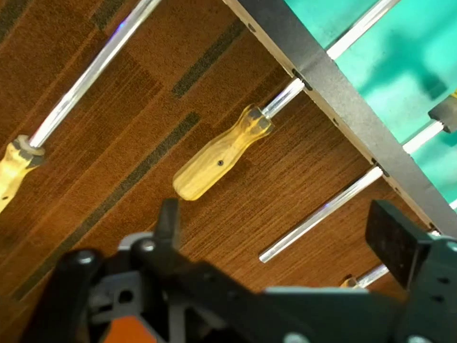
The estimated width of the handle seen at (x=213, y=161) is 3 centimetres.
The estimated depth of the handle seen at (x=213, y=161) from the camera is 35 centimetres.
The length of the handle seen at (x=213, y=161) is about 11 centimetres.
